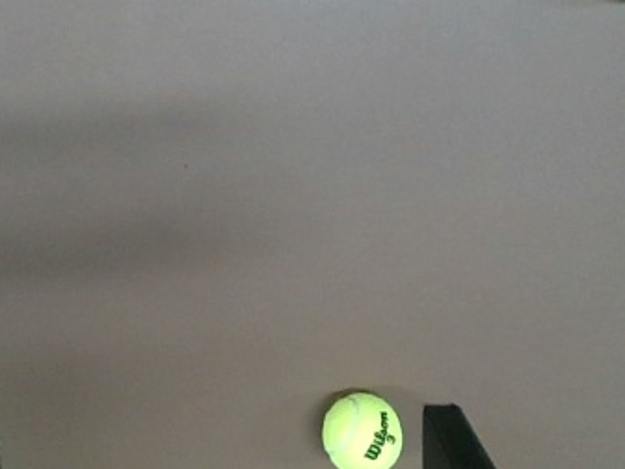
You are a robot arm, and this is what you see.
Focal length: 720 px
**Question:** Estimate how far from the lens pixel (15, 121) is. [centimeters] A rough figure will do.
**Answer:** About 57 cm

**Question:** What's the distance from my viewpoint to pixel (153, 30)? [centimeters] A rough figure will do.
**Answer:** About 55 cm

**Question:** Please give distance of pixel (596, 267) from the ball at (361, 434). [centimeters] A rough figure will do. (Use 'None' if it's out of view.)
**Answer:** About 25 cm

